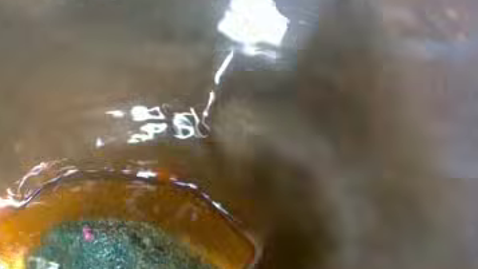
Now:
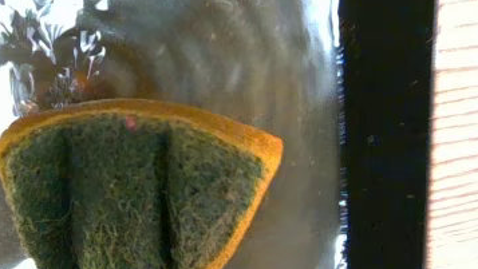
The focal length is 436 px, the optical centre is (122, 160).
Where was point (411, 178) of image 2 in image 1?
out of view
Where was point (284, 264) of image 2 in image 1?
out of view
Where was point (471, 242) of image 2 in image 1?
out of view
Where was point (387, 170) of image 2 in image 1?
out of view
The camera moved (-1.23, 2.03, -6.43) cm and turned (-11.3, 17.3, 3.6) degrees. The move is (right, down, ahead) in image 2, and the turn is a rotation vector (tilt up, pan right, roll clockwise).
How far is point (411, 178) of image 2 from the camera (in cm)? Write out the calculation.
In image 1: out of view, so can't triangulate
Depth by eye ≈ 14.5 cm
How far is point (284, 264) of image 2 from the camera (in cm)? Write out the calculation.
In image 1: out of view, so can't triangulate
Depth by eye ≈ 18.8 cm
